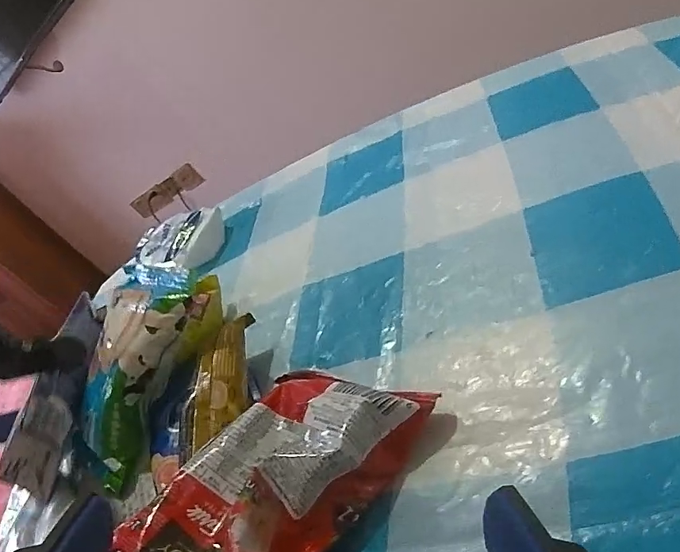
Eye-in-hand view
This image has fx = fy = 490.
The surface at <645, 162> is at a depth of 175 millimetres.
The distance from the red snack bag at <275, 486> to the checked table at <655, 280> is 142 millimetres.
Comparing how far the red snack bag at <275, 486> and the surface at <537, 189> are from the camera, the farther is the surface at <537, 189>.
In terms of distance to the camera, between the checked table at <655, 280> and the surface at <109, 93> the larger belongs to the surface at <109, 93>.
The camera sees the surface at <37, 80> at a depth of 1356 millimetres.
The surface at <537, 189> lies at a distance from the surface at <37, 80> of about 1729 millimetres.
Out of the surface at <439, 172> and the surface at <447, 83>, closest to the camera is the surface at <439, 172>.
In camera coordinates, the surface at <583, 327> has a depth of 146 millimetres.
